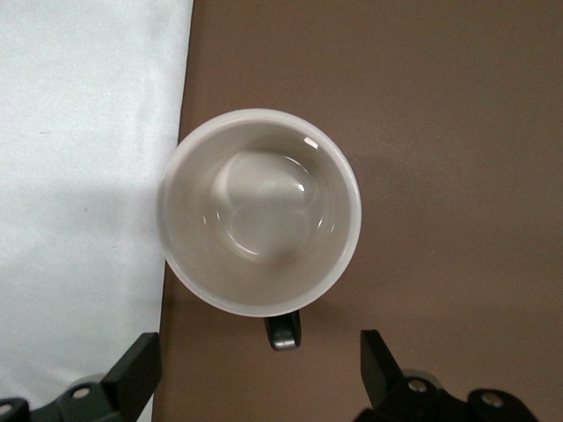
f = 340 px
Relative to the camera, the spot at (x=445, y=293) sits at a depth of 240 mm.
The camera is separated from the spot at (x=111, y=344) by 251 mm.
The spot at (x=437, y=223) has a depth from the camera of 237 mm.
